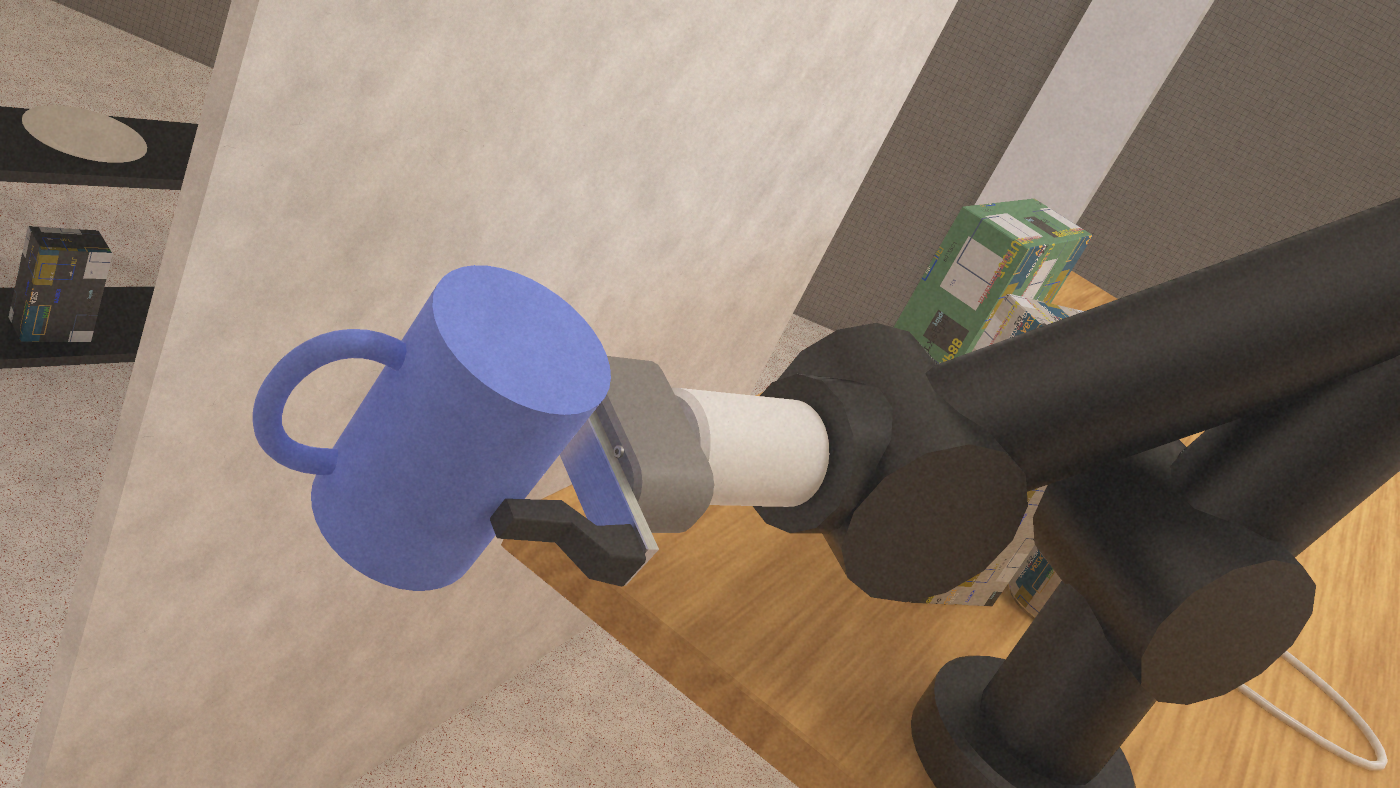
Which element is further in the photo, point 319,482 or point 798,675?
point 798,675

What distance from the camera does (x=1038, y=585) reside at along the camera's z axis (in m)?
0.891

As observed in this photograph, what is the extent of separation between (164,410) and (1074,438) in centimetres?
61.4

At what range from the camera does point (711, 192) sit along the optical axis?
1.443 metres

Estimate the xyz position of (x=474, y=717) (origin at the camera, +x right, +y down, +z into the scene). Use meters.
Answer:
(-0.307, 0.440, 1.780)

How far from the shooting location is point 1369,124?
10.581ft

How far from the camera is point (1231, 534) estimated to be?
2.023ft

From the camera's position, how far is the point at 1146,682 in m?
0.630

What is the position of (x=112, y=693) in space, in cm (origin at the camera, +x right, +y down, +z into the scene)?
(-47.2, 24.1, 105.1)

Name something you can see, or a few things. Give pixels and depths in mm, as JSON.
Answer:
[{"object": "mug", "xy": [442, 423], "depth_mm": 439}]

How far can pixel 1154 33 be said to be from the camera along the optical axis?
9.752 feet

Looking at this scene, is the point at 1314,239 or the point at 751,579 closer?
the point at 1314,239

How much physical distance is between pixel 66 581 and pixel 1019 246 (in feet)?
4.344

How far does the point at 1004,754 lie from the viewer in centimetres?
69.2

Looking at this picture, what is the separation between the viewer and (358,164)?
2.993 feet

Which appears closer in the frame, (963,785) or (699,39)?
(963,785)

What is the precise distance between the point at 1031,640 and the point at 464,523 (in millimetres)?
354

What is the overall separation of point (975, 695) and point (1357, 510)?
86.9 centimetres
